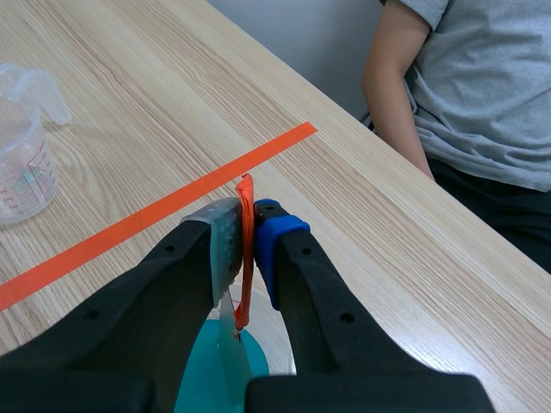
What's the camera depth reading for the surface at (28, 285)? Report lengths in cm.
Approx. 26 centimeters.
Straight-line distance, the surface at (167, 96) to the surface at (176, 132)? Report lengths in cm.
Approx. 6 centimeters.
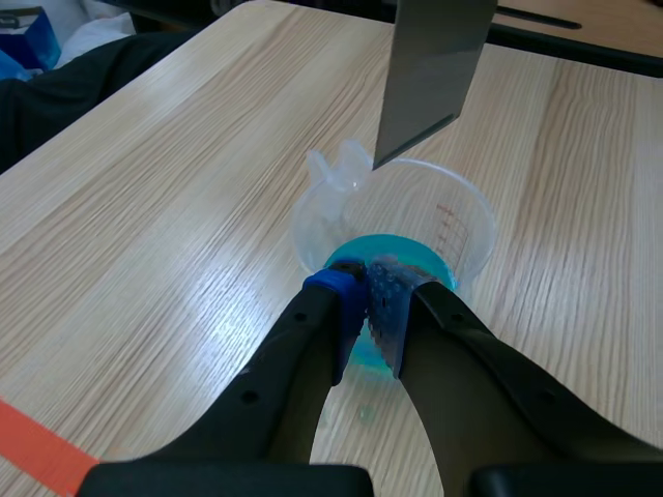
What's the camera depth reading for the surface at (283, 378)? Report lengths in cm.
Approx. 7 centimeters.
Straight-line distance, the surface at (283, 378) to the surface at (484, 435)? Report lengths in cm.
Approx. 4 centimeters.
